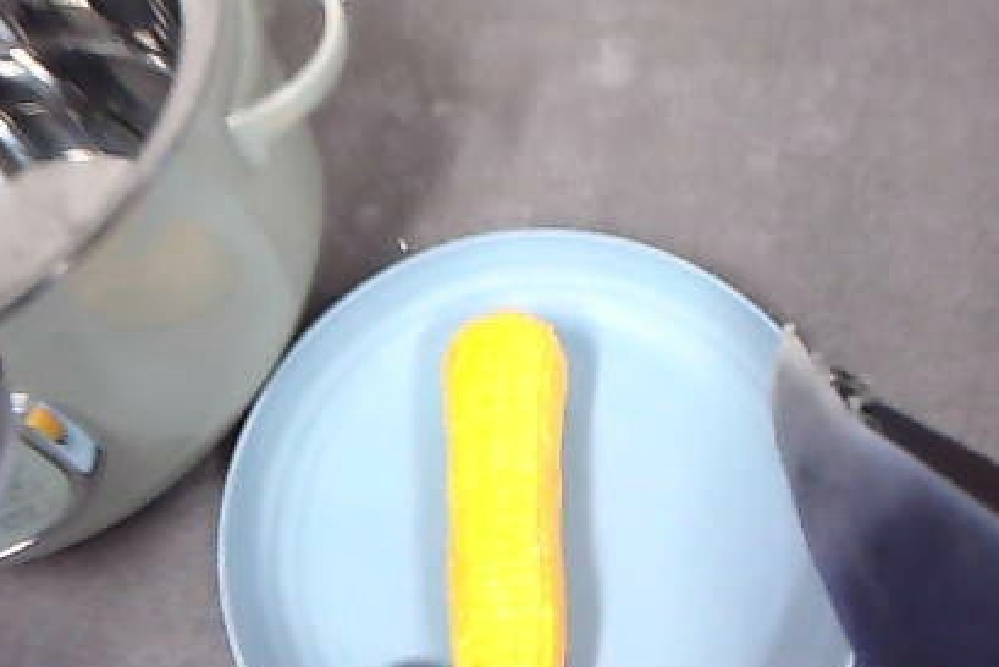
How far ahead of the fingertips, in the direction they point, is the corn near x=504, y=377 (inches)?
7.5 in forward.
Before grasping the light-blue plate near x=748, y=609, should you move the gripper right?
yes
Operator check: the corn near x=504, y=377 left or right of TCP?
Hmm, right.
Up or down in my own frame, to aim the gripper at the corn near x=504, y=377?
Go down.
